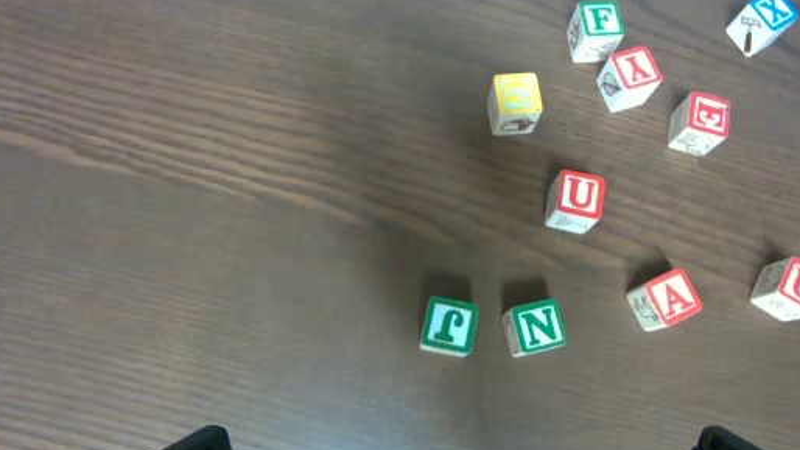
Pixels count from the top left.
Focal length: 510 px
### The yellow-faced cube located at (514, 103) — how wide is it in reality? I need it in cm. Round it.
about 4 cm

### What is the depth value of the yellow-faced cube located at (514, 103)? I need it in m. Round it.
about 0.34 m

